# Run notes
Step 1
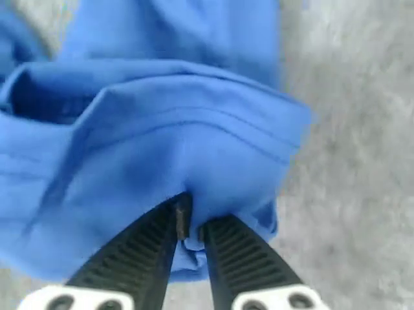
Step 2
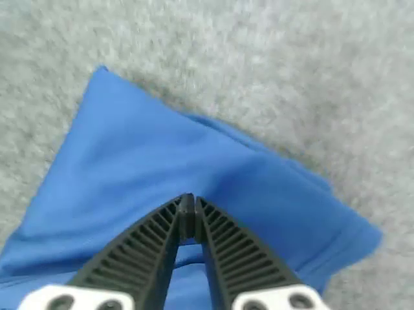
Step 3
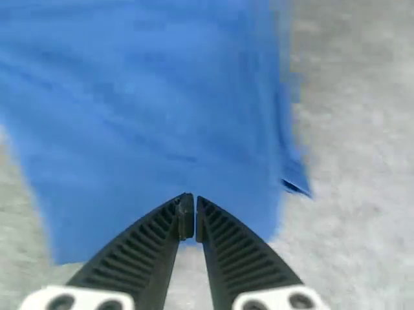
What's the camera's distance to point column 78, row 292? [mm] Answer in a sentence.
The depth of point column 78, row 292 is 72 millimeters.
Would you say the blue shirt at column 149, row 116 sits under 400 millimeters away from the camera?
yes
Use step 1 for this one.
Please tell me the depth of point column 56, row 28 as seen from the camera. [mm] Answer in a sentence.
From where the picture was taken, point column 56, row 28 is about 140 millimeters away.
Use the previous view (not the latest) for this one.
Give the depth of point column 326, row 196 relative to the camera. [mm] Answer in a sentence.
From the lens, point column 326, row 196 is about 186 millimeters away.
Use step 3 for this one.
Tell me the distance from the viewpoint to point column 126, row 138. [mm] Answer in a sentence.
From the look of it, point column 126, row 138 is 180 millimeters from the camera.
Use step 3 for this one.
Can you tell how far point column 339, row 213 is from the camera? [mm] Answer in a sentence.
From the look of it, point column 339, row 213 is 208 millimeters from the camera.
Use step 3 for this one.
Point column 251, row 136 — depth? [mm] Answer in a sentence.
Point column 251, row 136 lies at roughly 185 millimeters from the camera.
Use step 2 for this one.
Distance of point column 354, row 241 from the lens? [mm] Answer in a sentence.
Seen from the camera, point column 354, row 241 lies at a depth of 189 millimeters.
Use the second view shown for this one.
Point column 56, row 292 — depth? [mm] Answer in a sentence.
Relative to the camera, point column 56, row 292 sits at a depth of 72 millimeters.
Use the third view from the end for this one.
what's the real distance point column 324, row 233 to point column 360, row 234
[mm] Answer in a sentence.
Measured point to point, point column 324, row 233 and point column 360, row 234 are 22 millimeters apart.
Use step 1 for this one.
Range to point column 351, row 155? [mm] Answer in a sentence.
From where the picture was taken, point column 351, row 155 is about 164 millimeters away.
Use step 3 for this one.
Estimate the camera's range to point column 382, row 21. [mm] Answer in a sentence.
Point column 382, row 21 sits 168 millimeters from the camera.
